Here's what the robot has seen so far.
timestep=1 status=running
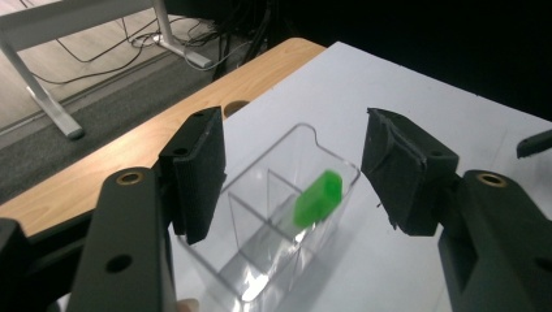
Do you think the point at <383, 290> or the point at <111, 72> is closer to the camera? I'd say the point at <383, 290>.
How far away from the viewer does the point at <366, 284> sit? 24.4 centimeters or so.
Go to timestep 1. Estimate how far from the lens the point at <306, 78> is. About 45.1 centimeters from the camera.
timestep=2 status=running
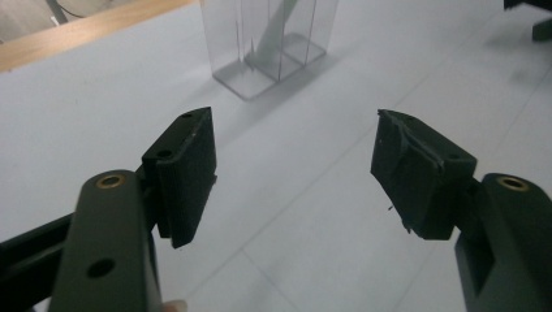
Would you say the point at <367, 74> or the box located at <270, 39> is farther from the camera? the point at <367, 74>
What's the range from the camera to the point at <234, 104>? About 27.0 centimeters.
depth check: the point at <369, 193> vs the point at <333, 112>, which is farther The point at <333, 112> sits farther back.
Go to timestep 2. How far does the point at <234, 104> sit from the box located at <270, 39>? My estimate is 6.7 centimeters.
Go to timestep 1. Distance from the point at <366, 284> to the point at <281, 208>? I get 10.1 centimeters.
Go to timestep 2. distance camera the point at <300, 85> That's 29.1 centimeters.
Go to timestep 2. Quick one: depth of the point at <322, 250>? It's roughly 18.9 centimeters from the lens.
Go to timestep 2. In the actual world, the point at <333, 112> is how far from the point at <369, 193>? I'd say 8.9 centimeters.
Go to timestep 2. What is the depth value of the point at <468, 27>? It's about 38.1 centimeters away.
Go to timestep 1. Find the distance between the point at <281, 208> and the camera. Around 23.3 centimeters.
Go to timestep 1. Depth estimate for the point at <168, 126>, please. 39.8 centimeters or so.
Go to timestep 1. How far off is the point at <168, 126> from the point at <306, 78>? I'd say 22.3 centimeters.
